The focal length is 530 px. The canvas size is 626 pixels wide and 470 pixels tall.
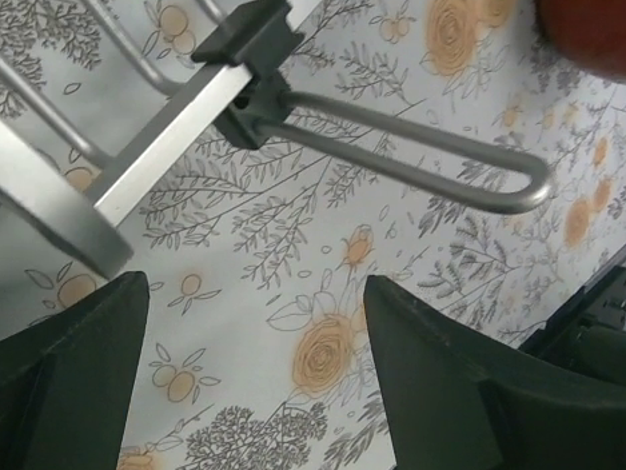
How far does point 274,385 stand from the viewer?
23.7 centimetres

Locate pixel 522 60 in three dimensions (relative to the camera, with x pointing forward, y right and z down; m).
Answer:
(0.313, 0.121, -0.101)

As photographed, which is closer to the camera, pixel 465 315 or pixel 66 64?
pixel 66 64

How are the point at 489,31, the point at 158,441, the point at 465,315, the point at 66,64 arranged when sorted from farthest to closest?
the point at 465,315
the point at 489,31
the point at 158,441
the point at 66,64

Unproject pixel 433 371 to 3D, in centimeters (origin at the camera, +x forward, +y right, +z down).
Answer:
(9.5, 2.1, 2.4)

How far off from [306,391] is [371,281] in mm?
124

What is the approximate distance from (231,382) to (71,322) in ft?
0.43

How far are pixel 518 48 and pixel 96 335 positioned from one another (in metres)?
0.29

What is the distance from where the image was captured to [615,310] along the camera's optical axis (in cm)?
49.8

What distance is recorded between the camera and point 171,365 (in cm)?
19.7

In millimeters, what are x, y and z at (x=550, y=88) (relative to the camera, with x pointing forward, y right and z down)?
(342, 149, -92)

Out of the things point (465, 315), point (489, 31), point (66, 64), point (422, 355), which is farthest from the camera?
point (465, 315)

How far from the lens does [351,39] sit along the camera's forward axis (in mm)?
220

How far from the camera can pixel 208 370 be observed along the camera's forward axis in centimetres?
21.0

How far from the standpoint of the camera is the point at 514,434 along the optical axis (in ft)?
0.22

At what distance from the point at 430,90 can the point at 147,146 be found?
18.7 centimetres

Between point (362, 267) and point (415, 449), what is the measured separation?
0.16 meters

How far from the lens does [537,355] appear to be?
16.39 inches

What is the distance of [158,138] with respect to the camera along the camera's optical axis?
11.0cm

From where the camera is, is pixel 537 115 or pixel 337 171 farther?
pixel 537 115

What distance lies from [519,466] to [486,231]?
0.910ft

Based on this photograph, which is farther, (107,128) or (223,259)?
(223,259)

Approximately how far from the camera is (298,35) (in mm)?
128
